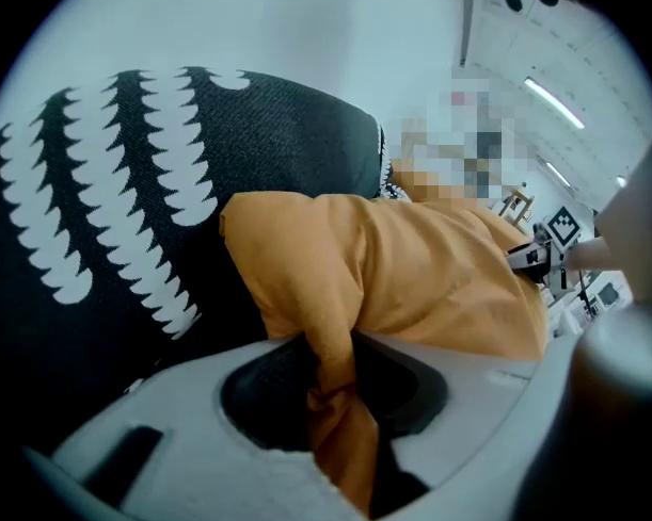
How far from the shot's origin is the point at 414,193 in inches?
18.44

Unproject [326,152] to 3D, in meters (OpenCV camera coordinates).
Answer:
(0.000, -0.187, 0.247)

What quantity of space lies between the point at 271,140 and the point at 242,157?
46 mm

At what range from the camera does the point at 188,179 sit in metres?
0.109

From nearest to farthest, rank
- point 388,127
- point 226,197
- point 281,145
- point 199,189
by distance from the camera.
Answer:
1. point 199,189
2. point 226,197
3. point 281,145
4. point 388,127

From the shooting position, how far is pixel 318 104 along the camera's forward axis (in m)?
0.201

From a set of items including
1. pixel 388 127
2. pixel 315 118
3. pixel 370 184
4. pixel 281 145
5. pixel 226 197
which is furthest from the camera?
pixel 388 127

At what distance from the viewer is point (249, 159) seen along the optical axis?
149 mm

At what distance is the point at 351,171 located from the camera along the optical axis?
33.3 centimetres

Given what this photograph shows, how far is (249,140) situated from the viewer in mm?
140

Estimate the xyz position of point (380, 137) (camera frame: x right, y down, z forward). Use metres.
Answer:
(0.173, -0.388, 0.419)

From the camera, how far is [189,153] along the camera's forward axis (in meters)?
0.100

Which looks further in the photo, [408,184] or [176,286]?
[408,184]

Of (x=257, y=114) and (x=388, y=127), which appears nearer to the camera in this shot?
(x=257, y=114)

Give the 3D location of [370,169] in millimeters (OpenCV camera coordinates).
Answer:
(128, -258, 412)

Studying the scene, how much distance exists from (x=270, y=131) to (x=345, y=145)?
0.619 feet

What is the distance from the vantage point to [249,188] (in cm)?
16.3

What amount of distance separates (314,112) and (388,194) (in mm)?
360

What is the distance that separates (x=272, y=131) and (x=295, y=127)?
42mm

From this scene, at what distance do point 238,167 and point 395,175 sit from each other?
50.0 cm

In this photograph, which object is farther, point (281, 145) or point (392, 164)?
point (392, 164)

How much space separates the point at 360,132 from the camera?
1.055ft

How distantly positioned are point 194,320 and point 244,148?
0.203 metres
